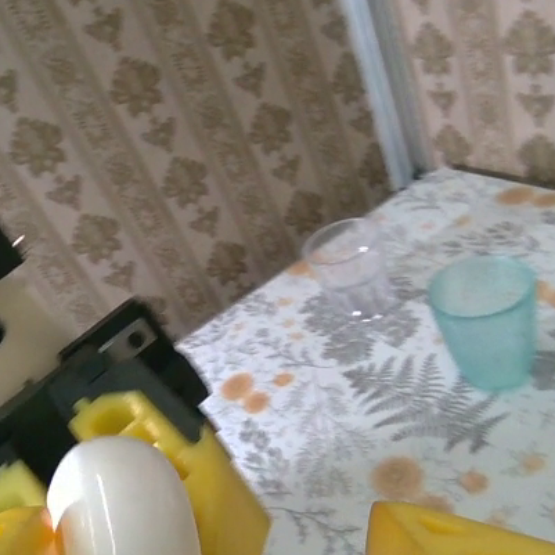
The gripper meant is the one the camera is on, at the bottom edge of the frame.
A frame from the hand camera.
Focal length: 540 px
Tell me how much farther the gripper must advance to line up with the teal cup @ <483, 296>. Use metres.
Approximately 0.337 metres.
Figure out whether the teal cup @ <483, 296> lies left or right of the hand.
Right.
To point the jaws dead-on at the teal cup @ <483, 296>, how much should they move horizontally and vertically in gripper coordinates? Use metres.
Right by 0.229 metres, down by 0.094 metres.
